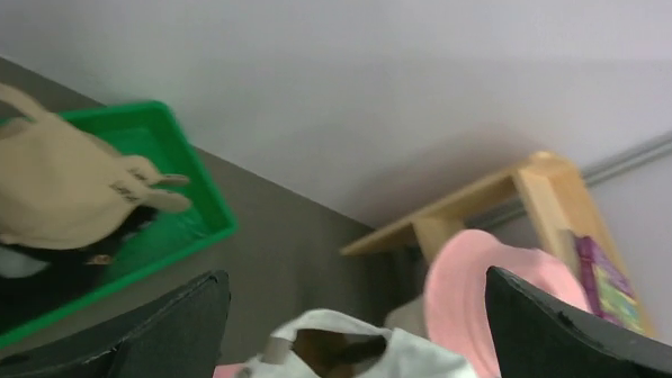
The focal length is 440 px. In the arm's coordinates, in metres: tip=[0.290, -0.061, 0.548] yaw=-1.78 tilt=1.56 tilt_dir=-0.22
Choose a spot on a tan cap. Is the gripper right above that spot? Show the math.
Tan cap: pixel (60, 192)
Where the gripper would land: below the picture
Gap right in the picture ≈ -0.064 m
Gap up in the picture ≈ 0.219 m
Picture right, in the arm's axes = (cos(yaw), sin(yaw)) = (cos(-1.78), sin(-1.78)) = (-0.208, -0.978)
Picture up, in the arm's axes = (-sin(yaw), cos(yaw)) = (0.978, -0.208)
Move = gap right * picture right + gap up * picture up = -0.064 * (-0.208, -0.978) + 0.219 * (0.978, -0.208) = (0.227, 0.017) m
Goal = tip + move = (0.290, -0.061) + (0.227, 0.017) = (0.517, -0.044) m
Length of the move = sqrt(0.227^2 + 0.017^2) = 0.228 m
Lined up (within 0.02 m)? 0.228 >= 0.02, so no
